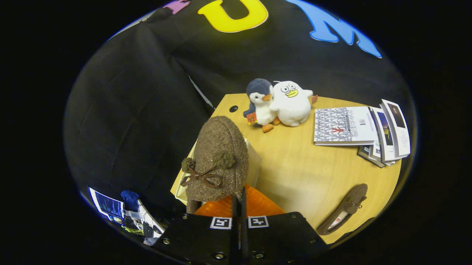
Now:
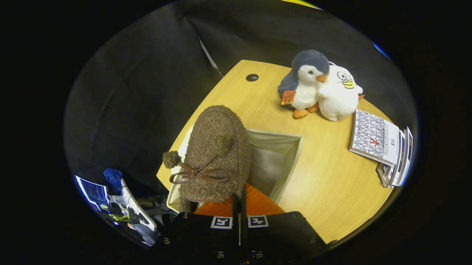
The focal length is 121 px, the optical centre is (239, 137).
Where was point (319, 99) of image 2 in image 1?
[275, 113]
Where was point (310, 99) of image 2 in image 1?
[268, 115]
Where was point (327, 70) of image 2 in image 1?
[267, 91]
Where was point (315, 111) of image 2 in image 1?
[279, 123]
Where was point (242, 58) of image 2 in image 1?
[226, 93]
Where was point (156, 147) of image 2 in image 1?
[169, 173]
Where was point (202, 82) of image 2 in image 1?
[199, 117]
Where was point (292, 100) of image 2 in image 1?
[256, 120]
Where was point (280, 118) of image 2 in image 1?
[254, 135]
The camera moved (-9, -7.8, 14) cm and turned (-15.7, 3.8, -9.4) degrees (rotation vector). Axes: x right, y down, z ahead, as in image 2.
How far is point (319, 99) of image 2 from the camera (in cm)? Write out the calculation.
Same point in image 1: (275, 113)
Lens distortion: too large to triangulate
Depth ≈ 27.2 cm
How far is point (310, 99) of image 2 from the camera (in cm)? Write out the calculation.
Same point in image 1: (268, 115)
Lens distortion: too large to triangulate
Depth ≈ 27.5 cm
